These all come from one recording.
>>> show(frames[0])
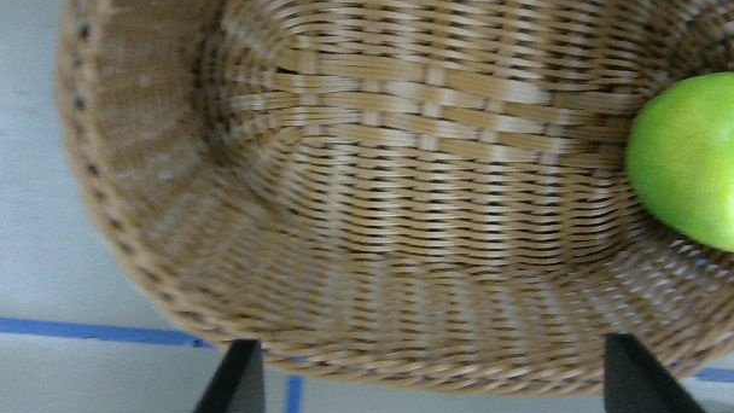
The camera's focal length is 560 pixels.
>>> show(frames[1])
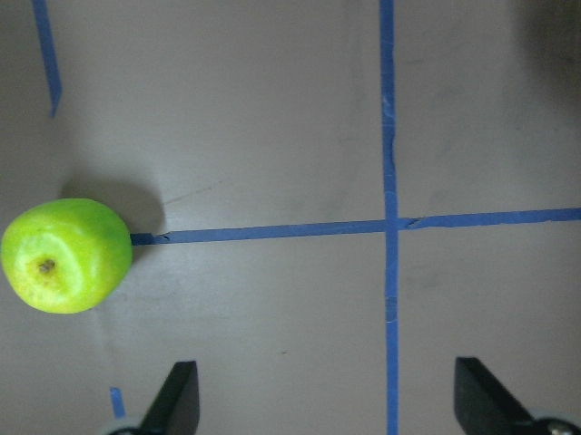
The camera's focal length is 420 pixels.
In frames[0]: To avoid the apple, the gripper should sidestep left.
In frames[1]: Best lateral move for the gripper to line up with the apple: left.
